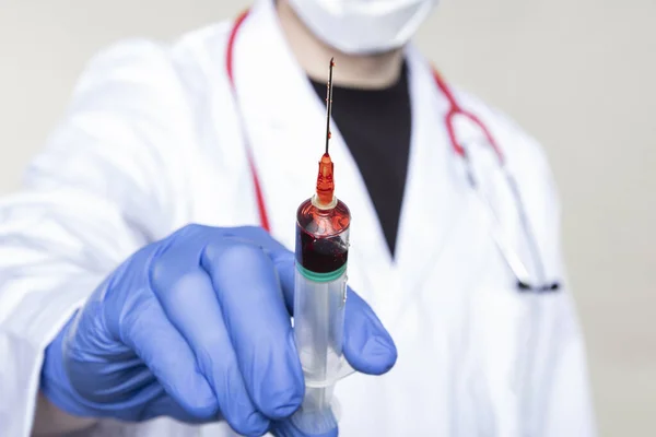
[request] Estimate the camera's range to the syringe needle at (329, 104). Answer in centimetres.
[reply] 49.5 cm.
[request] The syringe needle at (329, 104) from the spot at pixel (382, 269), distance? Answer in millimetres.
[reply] 242 mm.
